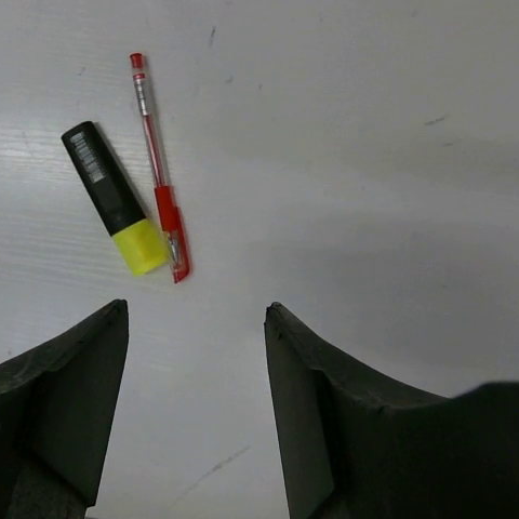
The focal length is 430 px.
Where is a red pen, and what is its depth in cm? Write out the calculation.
Location: (170, 213)
Endpoints: (134, 54), (183, 278)
Span in the image = √((183 - 134)² + (278 - 54)²) = 229 px
Physical span ≈ 14.6 cm
Depth = focal length × physical span / span in the image = 430 × 14.6 / 229 = 27.4 cm
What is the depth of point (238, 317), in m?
0.30
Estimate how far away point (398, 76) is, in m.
0.26
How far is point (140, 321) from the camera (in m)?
0.30
